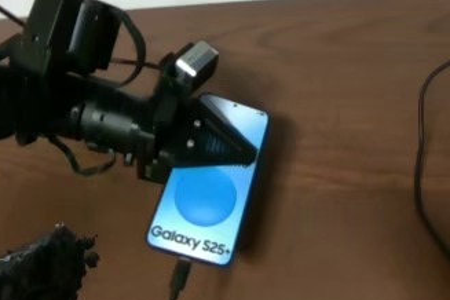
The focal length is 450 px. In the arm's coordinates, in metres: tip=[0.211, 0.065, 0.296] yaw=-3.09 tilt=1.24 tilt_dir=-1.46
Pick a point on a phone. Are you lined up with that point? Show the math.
Phone: at (202, 202)
Spot straight below the gripper: below the image
Gap right in the image ≈ -0.126 m
Gap up in the image ≈ 0.180 m
Image right, in the arm's axes = (cos(yaw), sin(yaw)) = (cos(-3.09), sin(-3.09)) = (-0.999, -0.052)
Image up, in the arm's axes = (-sin(yaw), cos(yaw)) = (0.052, -0.999)
Move = gap right × image right + gap up × image up = -0.126 × (-0.999, -0.052) + 0.180 × (0.052, -0.999) = (0.135, -0.173) m
New position = tip + move = (0.211, 0.065) + (0.135, -0.173) = (0.346, -0.108) m
Length of the move = √(0.135² + (-0.173)²) = 0.219 m
Lined up (within 0.02 m)? 0.219 ≥ 0.02, so no
